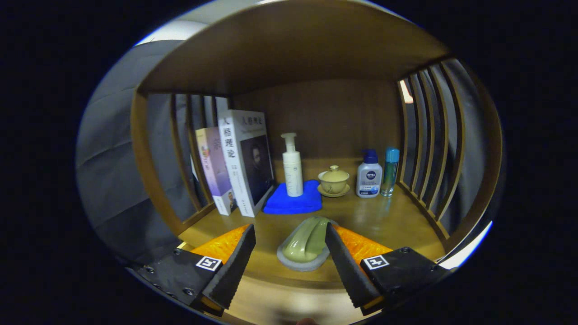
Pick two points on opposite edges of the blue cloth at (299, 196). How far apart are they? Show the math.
Real size ≈ 13.1 cm
Edges: (267, 201), (321, 194)
Size in the image = sqrt((321 - 267)^2 + (201 - 194)^2) = 54 px
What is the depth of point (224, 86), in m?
0.311
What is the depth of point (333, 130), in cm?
39.7
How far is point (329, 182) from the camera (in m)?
0.349
